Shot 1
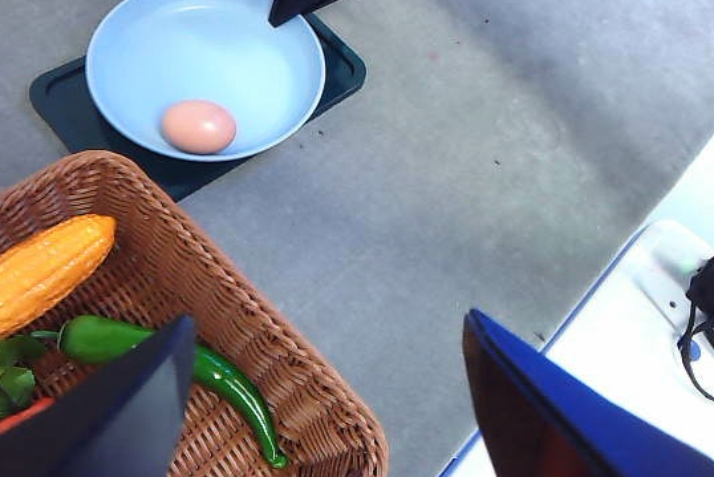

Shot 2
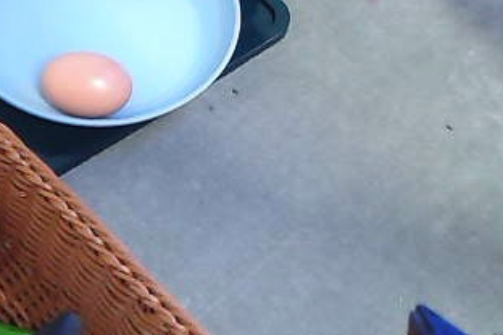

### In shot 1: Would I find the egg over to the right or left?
left

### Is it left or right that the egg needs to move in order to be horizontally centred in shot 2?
right

